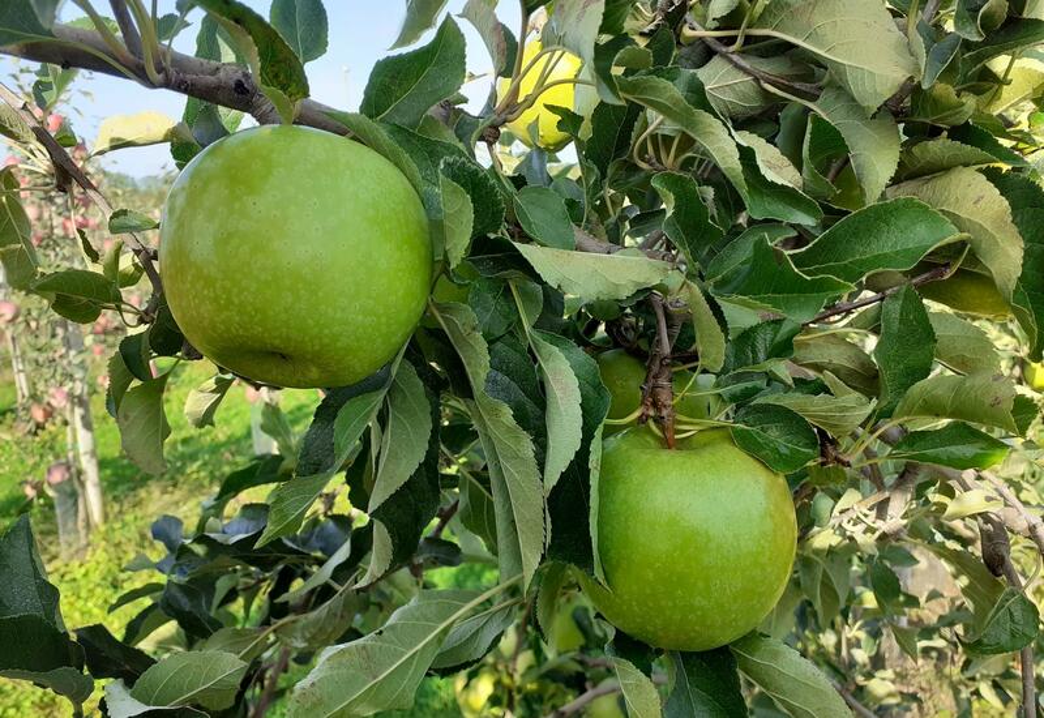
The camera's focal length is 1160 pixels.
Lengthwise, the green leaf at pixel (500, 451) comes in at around 9.1 centimetres.
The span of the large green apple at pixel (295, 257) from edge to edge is 8.6 centimetres.
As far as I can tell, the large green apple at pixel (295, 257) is 35.2 centimetres from the camera.
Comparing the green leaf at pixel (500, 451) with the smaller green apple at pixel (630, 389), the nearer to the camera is the green leaf.
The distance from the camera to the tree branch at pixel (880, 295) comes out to 47.6 centimetres.
